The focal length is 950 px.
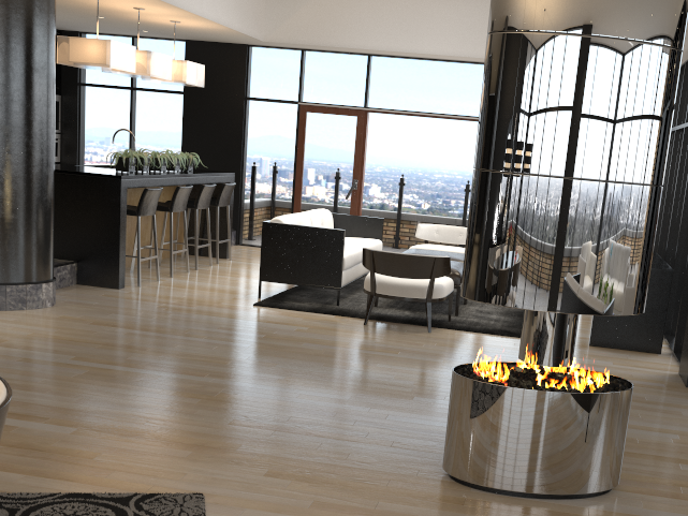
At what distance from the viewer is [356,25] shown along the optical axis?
40.9 feet

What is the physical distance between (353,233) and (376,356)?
409 centimetres

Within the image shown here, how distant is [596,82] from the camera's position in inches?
160

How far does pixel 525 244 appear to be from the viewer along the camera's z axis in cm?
418

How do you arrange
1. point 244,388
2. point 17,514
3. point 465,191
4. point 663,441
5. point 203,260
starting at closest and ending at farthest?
point 17,514
point 663,441
point 244,388
point 203,260
point 465,191

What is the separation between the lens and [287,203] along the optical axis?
44.4 feet

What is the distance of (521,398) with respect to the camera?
425 cm

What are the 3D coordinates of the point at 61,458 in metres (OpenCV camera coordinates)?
(-1.31, 0.94, 4.43)

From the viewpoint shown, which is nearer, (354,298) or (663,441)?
(663,441)

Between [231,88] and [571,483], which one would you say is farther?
[231,88]

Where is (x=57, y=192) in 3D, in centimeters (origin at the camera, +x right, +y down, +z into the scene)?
(-269, -60, 924)

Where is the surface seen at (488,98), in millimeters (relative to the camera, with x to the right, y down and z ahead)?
(644, -703, 4266)

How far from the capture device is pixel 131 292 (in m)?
9.10

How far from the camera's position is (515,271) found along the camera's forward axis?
4.21m

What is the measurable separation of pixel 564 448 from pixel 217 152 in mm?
10003

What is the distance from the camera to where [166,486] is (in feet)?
13.7

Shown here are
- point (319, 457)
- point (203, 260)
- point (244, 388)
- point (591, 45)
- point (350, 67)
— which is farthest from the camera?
point (350, 67)

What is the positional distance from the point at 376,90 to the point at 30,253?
6.43 meters

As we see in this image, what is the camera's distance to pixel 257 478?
14.2 ft

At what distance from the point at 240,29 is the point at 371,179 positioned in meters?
3.90

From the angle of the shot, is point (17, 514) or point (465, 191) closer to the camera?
point (17, 514)

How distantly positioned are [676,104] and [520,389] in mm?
7914

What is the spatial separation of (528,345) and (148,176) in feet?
19.9
